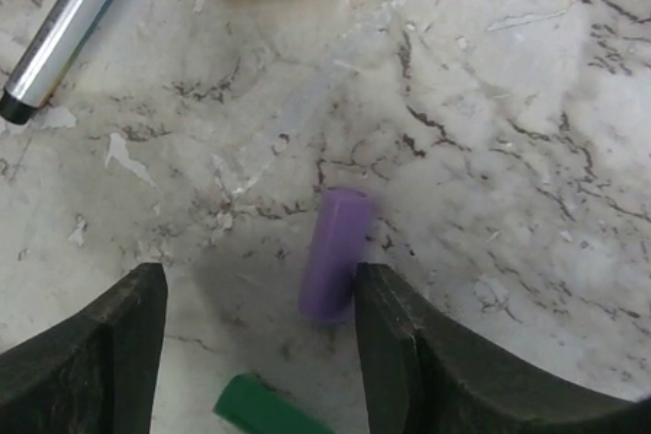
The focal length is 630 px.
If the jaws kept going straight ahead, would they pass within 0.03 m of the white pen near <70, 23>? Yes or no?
No
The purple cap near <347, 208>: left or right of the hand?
Right
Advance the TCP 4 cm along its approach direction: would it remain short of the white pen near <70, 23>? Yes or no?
Yes
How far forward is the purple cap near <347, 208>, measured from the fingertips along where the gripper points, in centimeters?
About 1.0 cm
